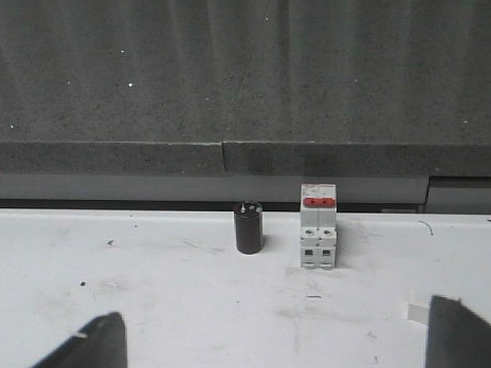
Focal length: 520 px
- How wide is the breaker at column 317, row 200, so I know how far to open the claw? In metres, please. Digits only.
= 0.034
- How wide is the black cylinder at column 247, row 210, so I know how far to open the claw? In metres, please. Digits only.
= 0.027
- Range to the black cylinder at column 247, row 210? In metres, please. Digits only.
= 0.528
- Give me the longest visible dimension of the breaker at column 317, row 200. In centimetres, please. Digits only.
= 8.3
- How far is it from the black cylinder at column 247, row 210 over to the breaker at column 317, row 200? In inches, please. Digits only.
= 2.9
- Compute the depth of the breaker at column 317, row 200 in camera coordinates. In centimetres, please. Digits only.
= 50.5
